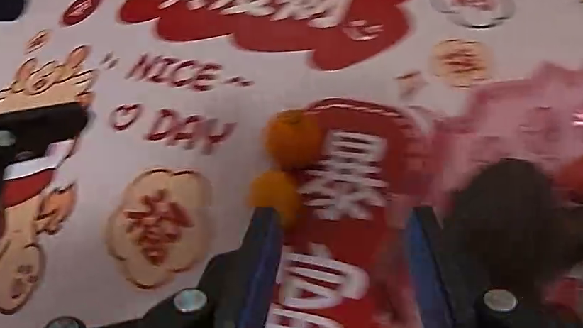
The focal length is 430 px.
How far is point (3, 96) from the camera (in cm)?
36.6
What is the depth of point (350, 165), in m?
0.294
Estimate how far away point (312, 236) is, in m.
0.263
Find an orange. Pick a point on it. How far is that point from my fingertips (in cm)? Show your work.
Where the fingertips would meet: at (346, 224), depth ~ 12.9 cm
Orange: at (291, 136), depth ~ 27.6 cm
Forward = object depth - fingertip depth = 27.6 - 12.9 = 14.7 cm
Right of the fingertips ~ -3.3 cm
Down from the fingertips ~ -1.6 cm
Straight-line distance = sqrt(forward**2 + right**2 + down**2) = sqrt(14.7**2 + (-3.3)**2 + (-1.6)**2) = 15.2 cm
